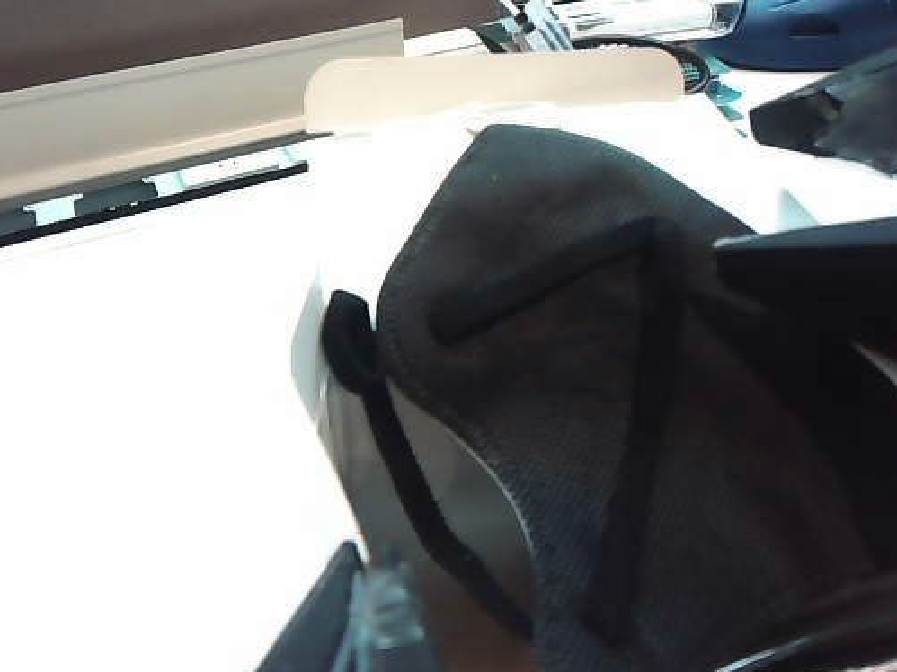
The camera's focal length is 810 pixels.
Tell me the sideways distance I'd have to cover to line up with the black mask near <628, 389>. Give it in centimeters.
right 4.2 cm
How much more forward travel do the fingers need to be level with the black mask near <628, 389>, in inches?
~2.1 in
